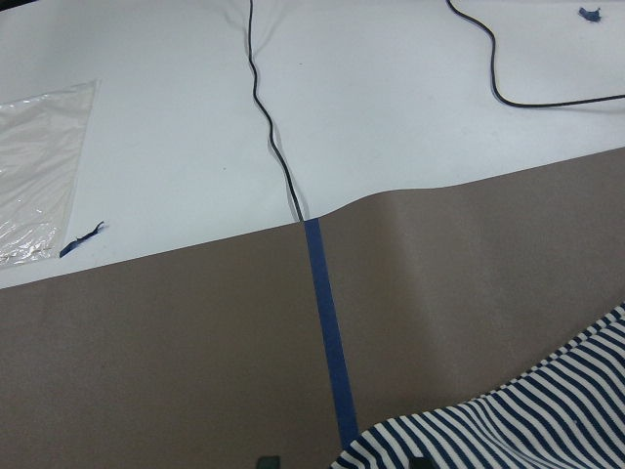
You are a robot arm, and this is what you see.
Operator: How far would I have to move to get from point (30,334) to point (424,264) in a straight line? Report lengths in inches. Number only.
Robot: 10.4
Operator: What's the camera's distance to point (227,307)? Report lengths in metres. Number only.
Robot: 0.287
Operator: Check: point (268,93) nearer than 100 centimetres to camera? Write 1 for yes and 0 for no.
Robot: 1
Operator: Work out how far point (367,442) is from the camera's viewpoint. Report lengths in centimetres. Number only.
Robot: 19.5
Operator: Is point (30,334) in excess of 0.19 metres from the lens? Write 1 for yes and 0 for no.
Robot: 1
